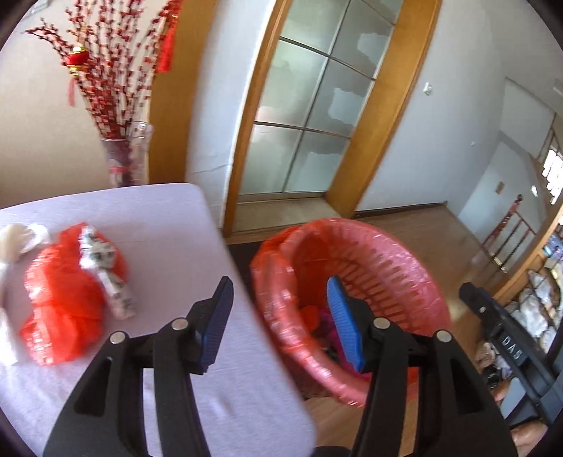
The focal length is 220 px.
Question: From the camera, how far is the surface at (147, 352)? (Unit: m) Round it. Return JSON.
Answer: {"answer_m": 0.06}

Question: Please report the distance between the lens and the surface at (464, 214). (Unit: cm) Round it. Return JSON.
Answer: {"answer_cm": 324}

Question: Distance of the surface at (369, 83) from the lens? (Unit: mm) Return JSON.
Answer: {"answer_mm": 1220}

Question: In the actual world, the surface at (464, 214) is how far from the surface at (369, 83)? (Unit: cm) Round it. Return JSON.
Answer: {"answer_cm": 365}

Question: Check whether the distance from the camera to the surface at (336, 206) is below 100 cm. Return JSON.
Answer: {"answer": false}

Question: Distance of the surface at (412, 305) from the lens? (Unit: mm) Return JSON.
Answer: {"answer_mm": 321}

